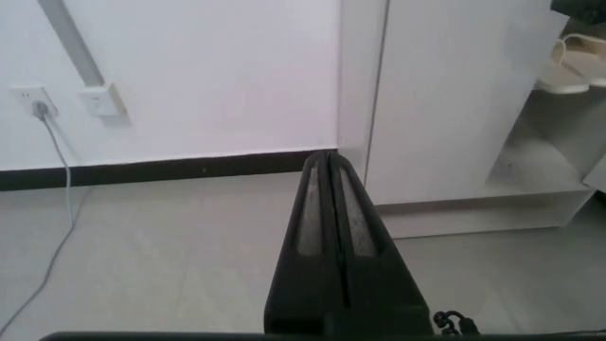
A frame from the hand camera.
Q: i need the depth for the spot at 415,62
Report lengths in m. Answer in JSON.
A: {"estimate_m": 0.429}
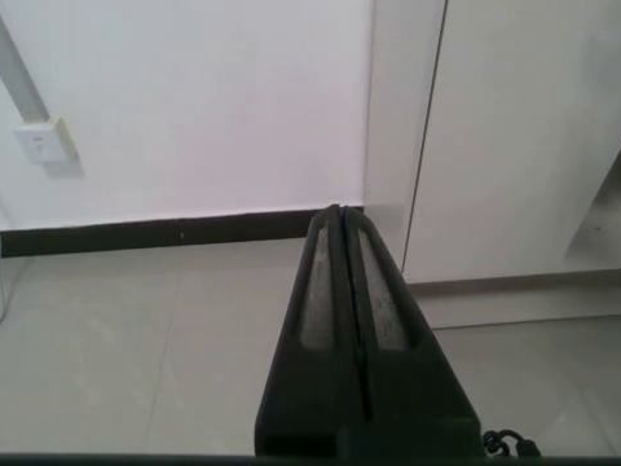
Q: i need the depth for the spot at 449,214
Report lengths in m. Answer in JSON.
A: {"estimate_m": 0.549}
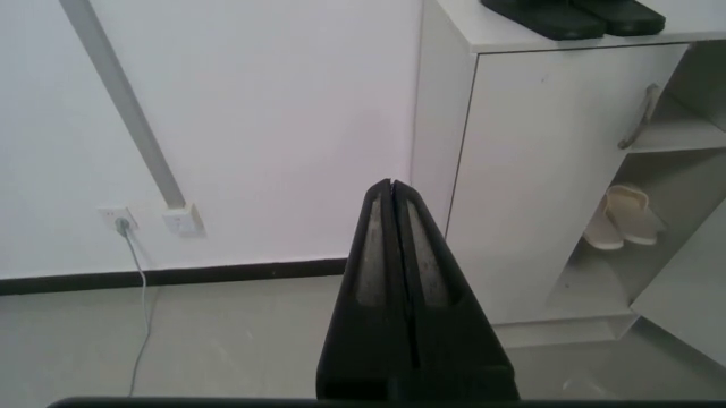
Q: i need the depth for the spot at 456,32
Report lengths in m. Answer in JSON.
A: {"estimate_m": 0.442}
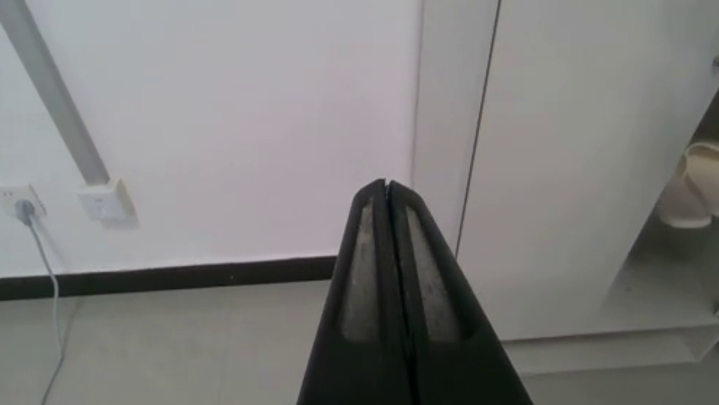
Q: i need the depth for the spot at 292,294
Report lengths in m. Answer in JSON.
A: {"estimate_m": 0.996}
